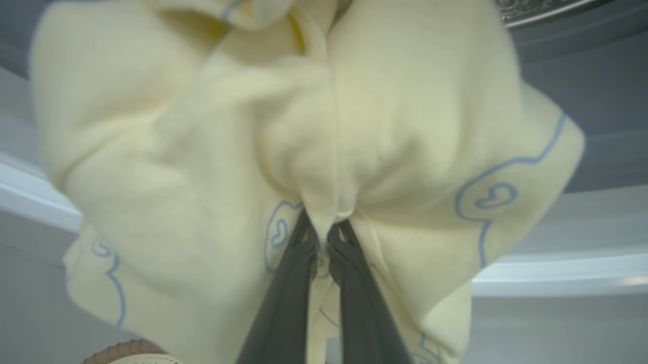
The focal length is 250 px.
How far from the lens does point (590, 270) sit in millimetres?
117

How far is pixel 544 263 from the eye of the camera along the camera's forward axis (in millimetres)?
125

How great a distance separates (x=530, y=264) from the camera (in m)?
0.13
